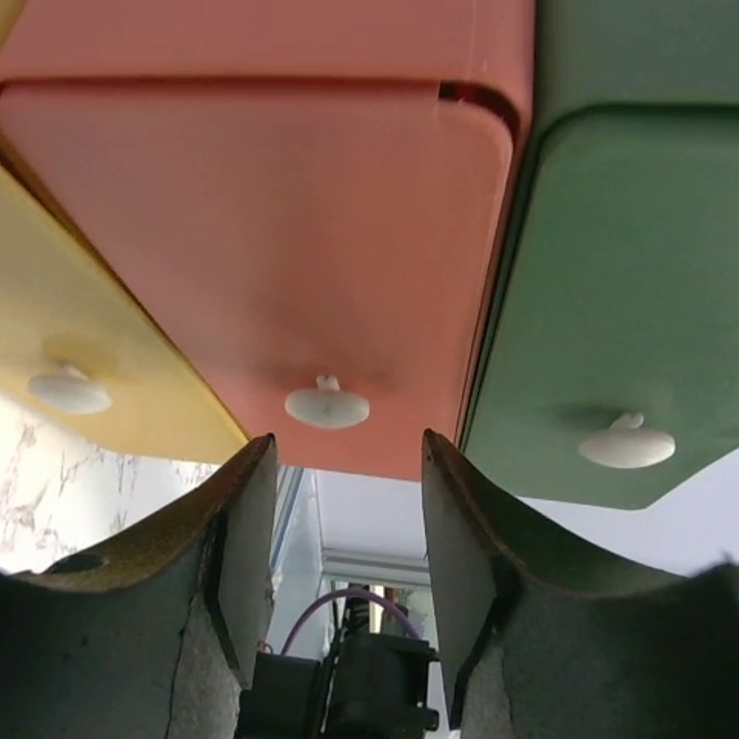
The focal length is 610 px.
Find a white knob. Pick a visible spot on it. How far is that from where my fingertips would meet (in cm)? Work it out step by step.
Where the fingertips would meet: at (346, 448), depth: about 14.9 cm
White knob: at (627, 445), depth: about 13.6 cm
Ahead = object depth - fingertip depth = 13.6 - 14.9 = -1.3 cm
Right of the fingertips: about 6.4 cm
Down from the fingertips: about -0.2 cm
Distance = sqrt(ahead^2 + right^2 + down^2) = sqrt((-1.3)^2 + 6.4^2 + (-0.2)^2) = 6.5 cm
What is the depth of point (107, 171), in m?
0.086
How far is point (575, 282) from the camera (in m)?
0.092
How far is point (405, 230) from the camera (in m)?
0.089
